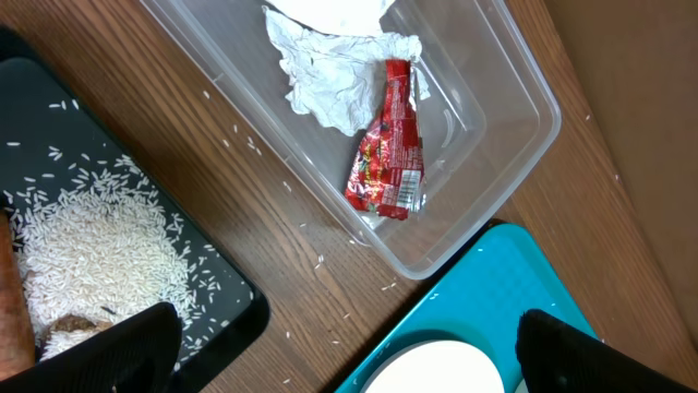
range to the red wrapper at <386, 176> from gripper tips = 22.9 centimetres
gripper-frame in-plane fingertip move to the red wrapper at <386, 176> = Right by 3.3 centimetres / down by 5.0 centimetres
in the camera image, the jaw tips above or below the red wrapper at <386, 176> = Below
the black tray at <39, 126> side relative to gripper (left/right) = Left
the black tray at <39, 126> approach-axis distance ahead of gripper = 17.0 centimetres
